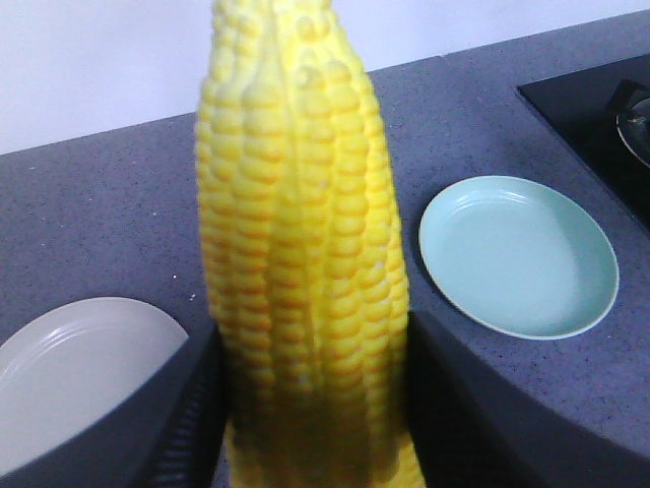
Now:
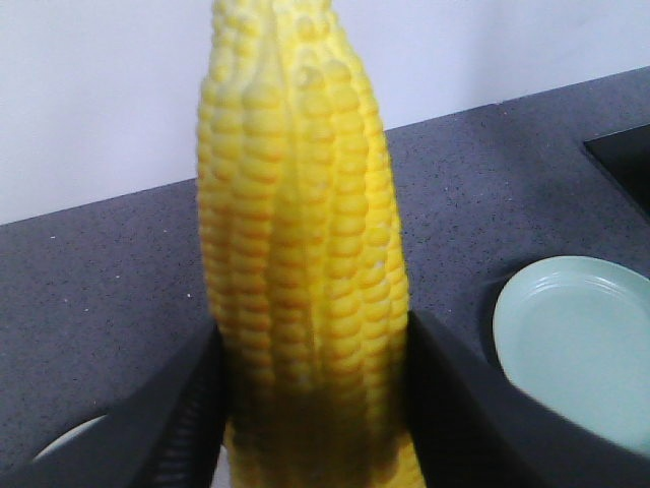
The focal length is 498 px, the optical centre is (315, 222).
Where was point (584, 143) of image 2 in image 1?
[518, 88]
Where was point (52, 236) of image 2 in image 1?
[31, 167]
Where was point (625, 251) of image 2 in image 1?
[545, 176]
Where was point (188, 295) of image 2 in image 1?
[153, 214]
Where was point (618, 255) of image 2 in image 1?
[539, 179]
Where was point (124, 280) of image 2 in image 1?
[96, 202]
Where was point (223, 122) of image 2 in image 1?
moved
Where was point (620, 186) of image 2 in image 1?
[546, 123]
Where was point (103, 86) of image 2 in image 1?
[73, 24]
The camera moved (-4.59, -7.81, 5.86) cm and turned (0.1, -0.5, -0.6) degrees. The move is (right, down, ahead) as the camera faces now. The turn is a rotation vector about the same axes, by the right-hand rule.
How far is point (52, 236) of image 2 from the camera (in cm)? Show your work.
Same point in image 1: (31, 167)
Lens distortion: small
With the camera's turn undone = (31, 167) rotated by (-0.1, 0.5, 0.6) degrees = (37, 165)
Parallax in y = 165 − 236 = -71 px
Pixels from centre = 165 − 222 = -57 px
Depth = (focal length × move down − pixels from centre × move ahead) / parallax = (498 × (-7.81) − (-57) × 5.86) / (-71) = (-3889.38 − (-334.02)) / (-71) = -3555.36 / (-71) = 50.1 cm
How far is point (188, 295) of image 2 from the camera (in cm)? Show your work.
Same point in image 1: (153, 214)
Lens distortion: small
With the camera's turn undone = (153, 214) rotated by (-0.1, 0.5, 0.6) degrees = (158, 213)
Parallax in y = 213 − 295 = -82 px
Pixels from centre = 213 − 222 = -9 px
Depth = (focal length × move down − pixels from centre × move ahead) / parallax = (498 × (-7.81) − (-9) × 5.86) / (-82) = (-3889.38 − (-52.74)) / (-82) = -3836.64 / (-82) = 46.8 cm
